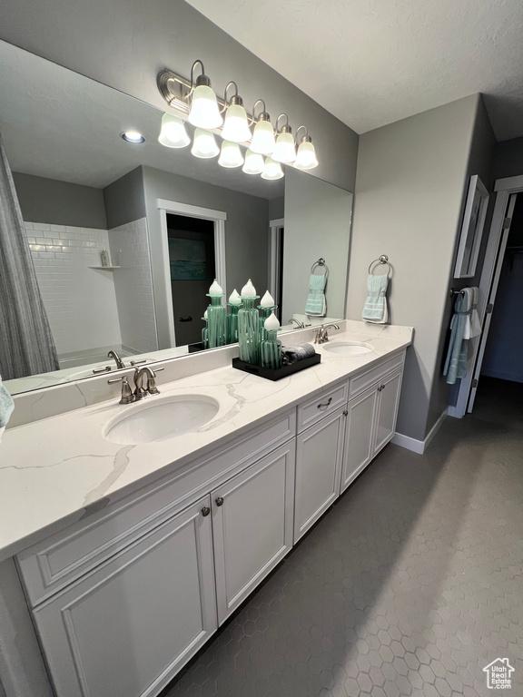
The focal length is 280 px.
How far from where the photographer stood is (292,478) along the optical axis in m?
1.20

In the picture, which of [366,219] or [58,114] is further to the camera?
[366,219]

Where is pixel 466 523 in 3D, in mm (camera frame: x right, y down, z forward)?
(1137, 971, 1567)

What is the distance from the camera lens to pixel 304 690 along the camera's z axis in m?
0.93

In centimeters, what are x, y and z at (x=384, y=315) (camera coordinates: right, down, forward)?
(90, -24, 207)

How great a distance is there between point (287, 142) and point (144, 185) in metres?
0.72

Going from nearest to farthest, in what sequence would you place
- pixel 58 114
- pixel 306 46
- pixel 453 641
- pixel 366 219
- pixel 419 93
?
1. pixel 58 114
2. pixel 453 641
3. pixel 306 46
4. pixel 419 93
5. pixel 366 219

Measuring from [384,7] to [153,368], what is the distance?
1.70m

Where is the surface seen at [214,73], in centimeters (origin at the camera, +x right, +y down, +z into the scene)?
(-19, -114, 117)

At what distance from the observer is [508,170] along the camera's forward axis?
2.20 m

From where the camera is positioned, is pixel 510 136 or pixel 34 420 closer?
pixel 34 420

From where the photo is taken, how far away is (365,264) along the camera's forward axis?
7.08ft

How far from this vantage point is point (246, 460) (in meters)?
0.95

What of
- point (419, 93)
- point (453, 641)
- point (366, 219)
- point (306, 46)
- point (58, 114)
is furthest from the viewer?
point (366, 219)

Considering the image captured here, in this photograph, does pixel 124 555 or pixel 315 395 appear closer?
pixel 124 555

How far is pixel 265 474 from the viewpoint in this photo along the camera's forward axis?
104 cm

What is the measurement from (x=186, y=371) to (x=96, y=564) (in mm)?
789

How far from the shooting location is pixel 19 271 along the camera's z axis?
0.88m

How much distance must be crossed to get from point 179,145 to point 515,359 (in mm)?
4306

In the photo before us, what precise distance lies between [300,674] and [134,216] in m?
1.76

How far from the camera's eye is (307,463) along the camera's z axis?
127cm

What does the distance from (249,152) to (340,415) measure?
1.42m

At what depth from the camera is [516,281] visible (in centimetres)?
337
